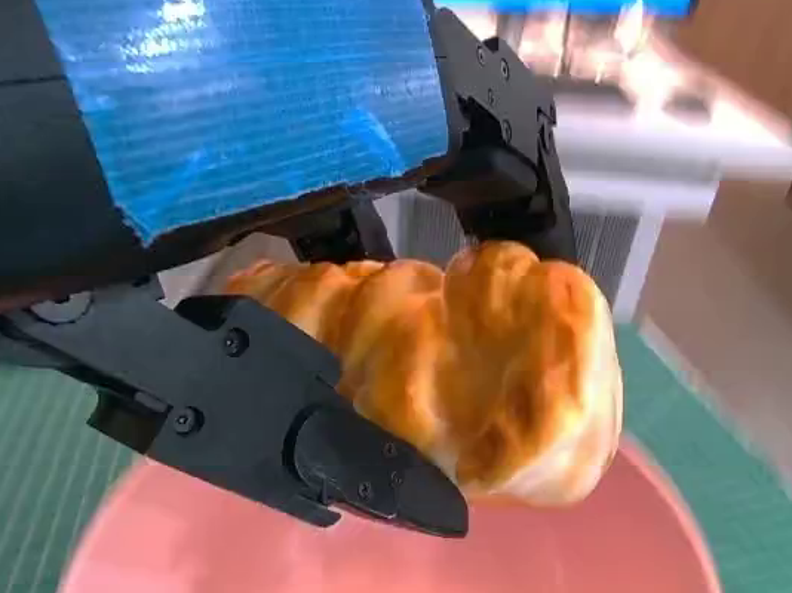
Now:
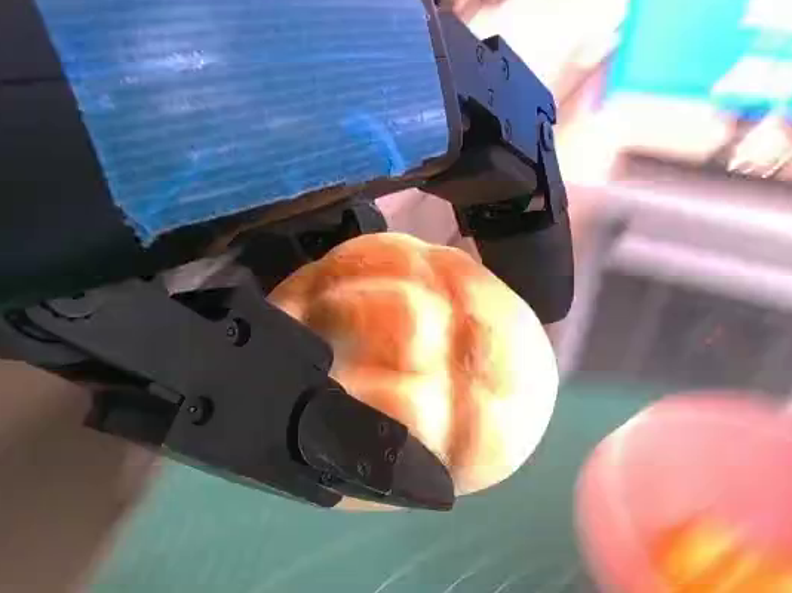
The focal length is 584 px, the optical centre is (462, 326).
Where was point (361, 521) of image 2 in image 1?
out of view
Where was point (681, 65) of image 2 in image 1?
out of view
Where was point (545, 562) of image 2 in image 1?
hidden
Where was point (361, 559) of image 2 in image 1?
out of view
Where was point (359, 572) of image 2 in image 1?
out of view
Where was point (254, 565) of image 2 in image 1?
out of view
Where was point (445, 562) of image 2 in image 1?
out of view
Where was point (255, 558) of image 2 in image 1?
out of view
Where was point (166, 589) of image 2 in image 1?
out of view
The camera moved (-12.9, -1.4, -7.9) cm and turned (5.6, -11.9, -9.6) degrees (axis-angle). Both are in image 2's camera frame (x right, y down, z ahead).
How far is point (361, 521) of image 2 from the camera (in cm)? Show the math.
Match in image 1: out of view, so can't triangulate
Depth ≈ 35.7 cm
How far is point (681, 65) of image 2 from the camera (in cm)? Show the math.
Match in image 1: out of view, so can't triangulate
Depth ≈ 99.8 cm
